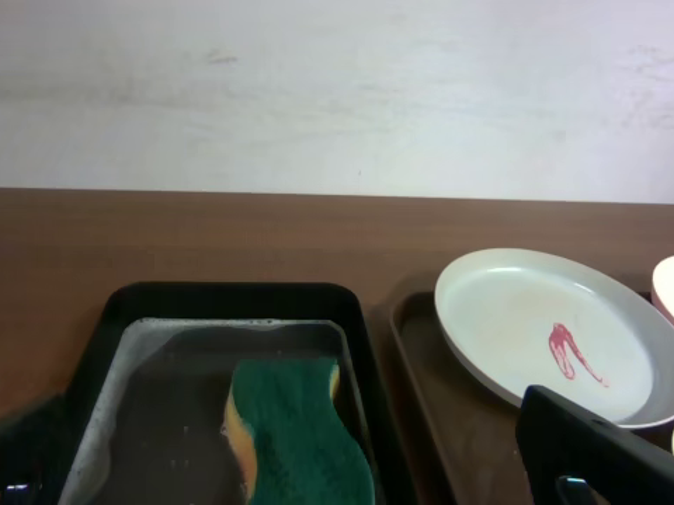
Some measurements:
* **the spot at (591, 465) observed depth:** 0.076 meters
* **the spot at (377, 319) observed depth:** 0.399 meters
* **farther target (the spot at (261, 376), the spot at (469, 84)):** The spot at (469, 84)
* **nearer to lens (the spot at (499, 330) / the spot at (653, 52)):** The spot at (499, 330)
